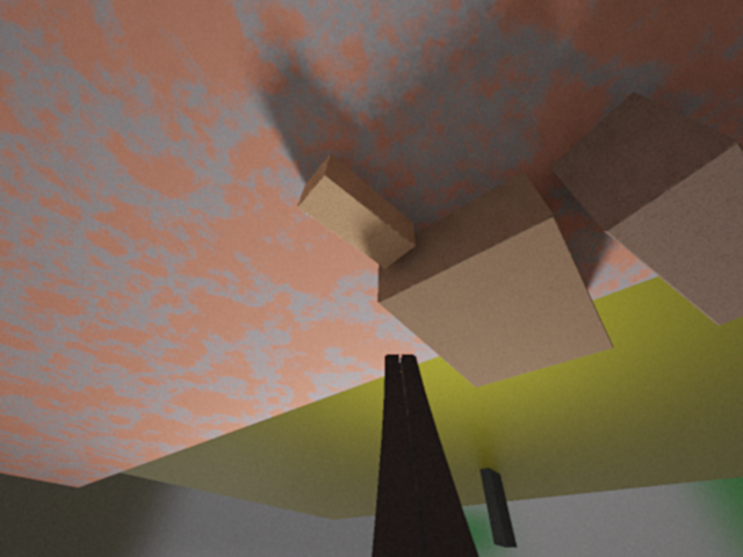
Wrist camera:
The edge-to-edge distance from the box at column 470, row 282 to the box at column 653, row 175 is 0.015 metres.
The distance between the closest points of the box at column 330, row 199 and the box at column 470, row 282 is 0.005 metres.
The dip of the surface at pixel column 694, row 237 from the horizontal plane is 0°.
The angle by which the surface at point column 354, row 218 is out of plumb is 90°.
